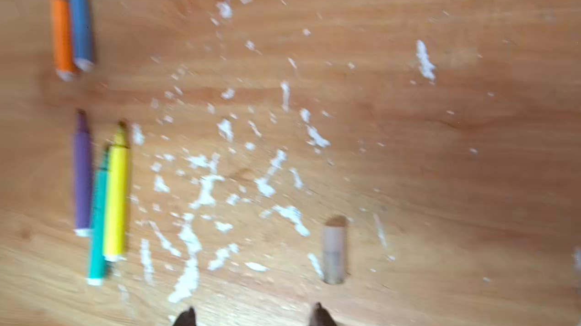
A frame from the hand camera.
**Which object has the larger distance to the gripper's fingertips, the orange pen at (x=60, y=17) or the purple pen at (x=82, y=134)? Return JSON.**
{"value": "orange pen"}

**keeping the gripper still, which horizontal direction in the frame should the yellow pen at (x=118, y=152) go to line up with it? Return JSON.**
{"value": "right"}

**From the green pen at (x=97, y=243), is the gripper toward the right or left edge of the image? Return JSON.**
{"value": "right"}

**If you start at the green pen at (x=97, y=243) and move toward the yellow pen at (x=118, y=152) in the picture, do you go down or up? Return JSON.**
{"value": "up"}

